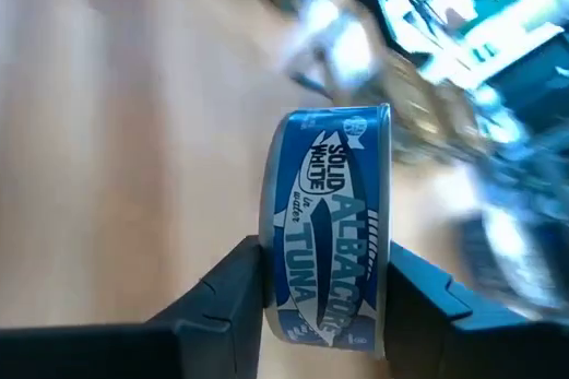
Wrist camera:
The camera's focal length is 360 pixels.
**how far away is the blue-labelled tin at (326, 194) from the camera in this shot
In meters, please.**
0.089m

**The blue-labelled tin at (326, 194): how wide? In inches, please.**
1.3in

